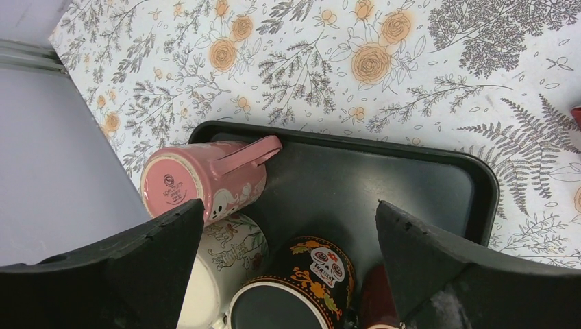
x, y, z in millimetres of the pink cup relative to the camera (x forward, y left, z up)? -> (271, 73, -4)
